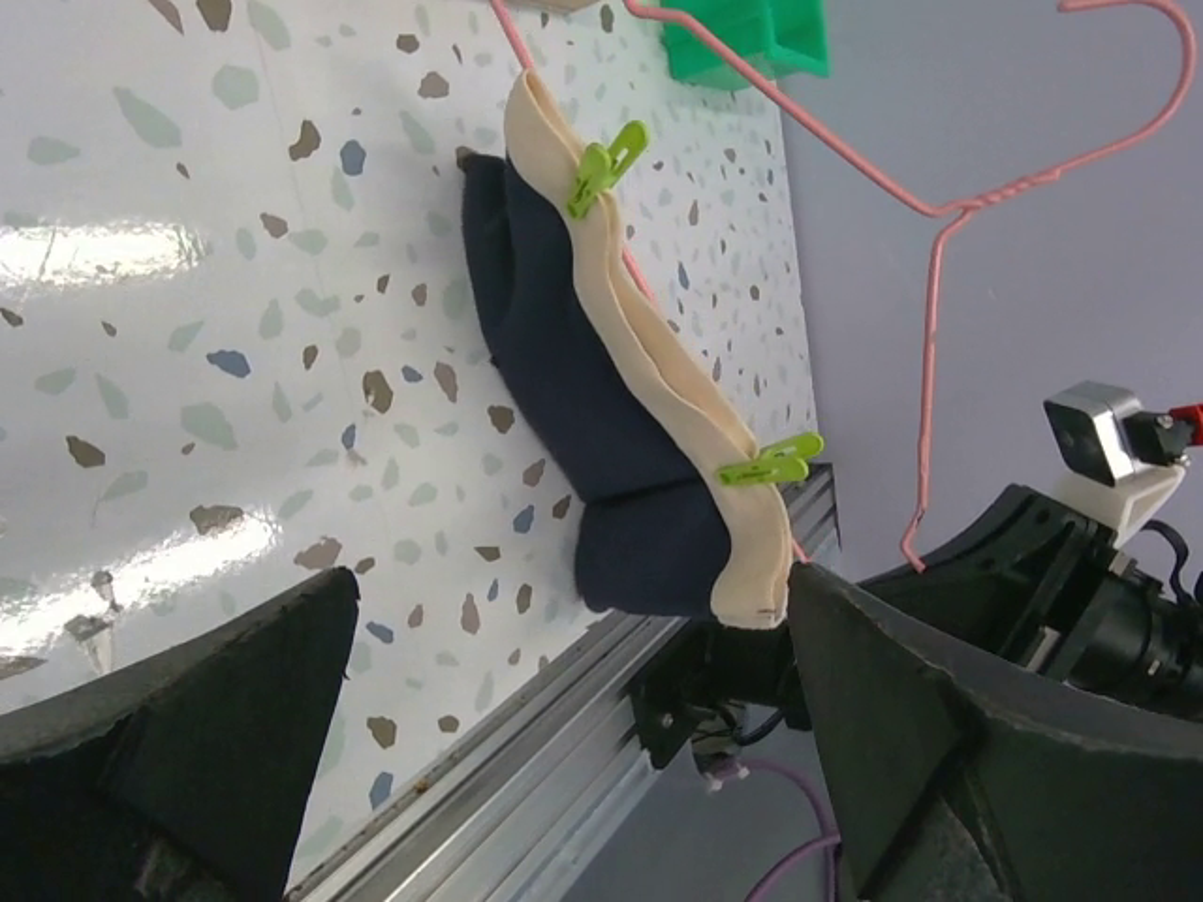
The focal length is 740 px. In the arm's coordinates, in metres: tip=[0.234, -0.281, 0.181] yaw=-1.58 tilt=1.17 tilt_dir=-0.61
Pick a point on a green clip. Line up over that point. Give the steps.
Green clip: pixel (604, 168)
Going straight down, the gripper lands at: (179, 532)
Gap right in the picture: about 0.108 m
Gap up in the picture: about 0.139 m
Picture right, in the arm's axes = (cos(yaw), sin(yaw)) = (cos(-1.58), sin(-1.58)) = (-0.009, -1.000)
Picture up, in the arm's axes = (-sin(yaw), cos(yaw)) = (1.000, -0.009)
Move = gap right * picture right + gap up * picture up = 0.108 * (-0.009, -1.000) + 0.139 * (1.000, -0.009) = (0.138, -0.109) m
New position = tip + move = (0.234, -0.281) + (0.138, -0.109) = (0.372, -0.390) m
Distance to move = sqrt(0.138^2 + (-0.109)^2) = 0.176 m
Already lined up (within 0.02 m)? 0.176 >= 0.02, so no
